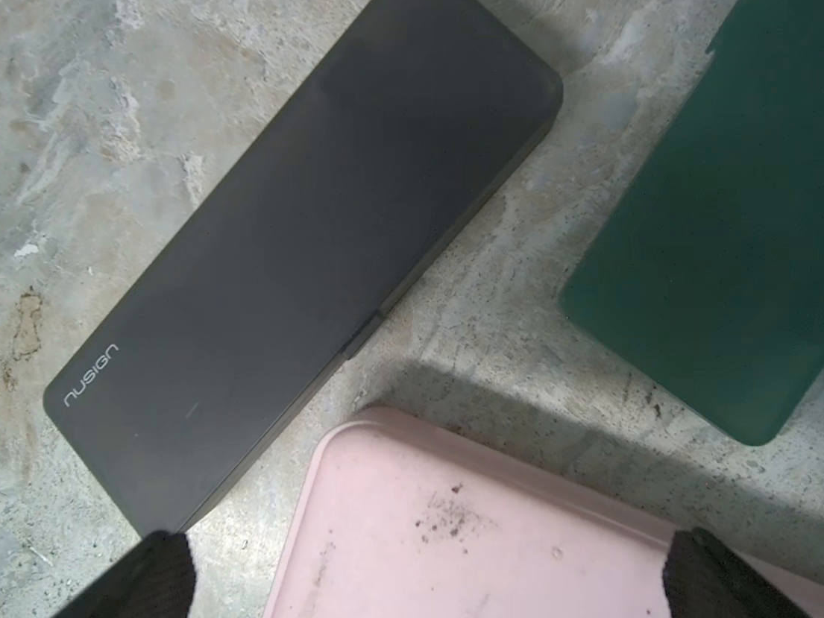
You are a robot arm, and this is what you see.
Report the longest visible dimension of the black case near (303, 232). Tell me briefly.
7.7 inches end to end.

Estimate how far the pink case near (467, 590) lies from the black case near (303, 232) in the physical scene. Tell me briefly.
Straight line: 4.5 inches.

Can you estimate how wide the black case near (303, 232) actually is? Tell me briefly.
Just about 2.8 inches.

